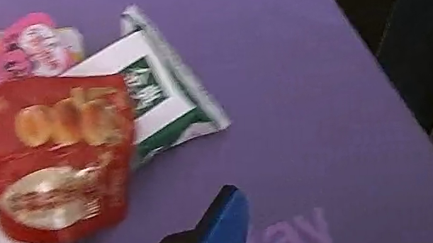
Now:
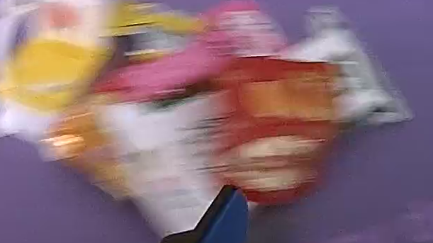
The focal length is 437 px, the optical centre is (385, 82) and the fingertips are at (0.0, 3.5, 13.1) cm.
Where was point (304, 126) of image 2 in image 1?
[91, 151]
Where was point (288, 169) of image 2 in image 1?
[72, 203]
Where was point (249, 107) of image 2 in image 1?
[21, 136]
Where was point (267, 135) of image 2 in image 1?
[47, 166]
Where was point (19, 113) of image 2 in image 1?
out of view
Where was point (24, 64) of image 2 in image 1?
out of view
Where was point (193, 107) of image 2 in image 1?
out of view
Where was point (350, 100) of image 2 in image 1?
[160, 113]
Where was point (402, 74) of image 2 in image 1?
[225, 77]
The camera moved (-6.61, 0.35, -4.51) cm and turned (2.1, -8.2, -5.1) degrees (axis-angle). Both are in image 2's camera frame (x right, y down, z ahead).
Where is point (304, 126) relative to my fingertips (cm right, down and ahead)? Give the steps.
In image 1: (91, 151)
Lens distortion: too large to triangulate
Depth: about 21.1 cm
Right of the camera = (x - centre x) * depth / focal length = (304 - 385) * 21.1 / 437 = -3.9 cm
Down from the camera = (y - centre y) * depth / focal length = (126 - 82) * 21.1 / 437 = 2.1 cm
Offset = (right, down, depth) - fingertips = (-3.9, 2.1, 21.1) - (0.0, 3.5, 13.1) = (-3.9, -1.4, 8.0) cm
Would the fingertips close on that exact spot? no
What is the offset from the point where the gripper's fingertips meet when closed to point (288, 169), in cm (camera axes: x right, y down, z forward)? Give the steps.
In image 1: (72, 203)
Lens distortion: too large to triangulate
Depth: about 20.3 cm
Right of the camera: about -4.7 cm
Down from the camera: about 4.2 cm
Offset = (right, down, depth) - fingertips = (-4.7, 4.2, 20.3) - (0.0, 3.5, 13.1) = (-4.7, 0.7, 7.2) cm
Would the fingertips close on that exact spot? no
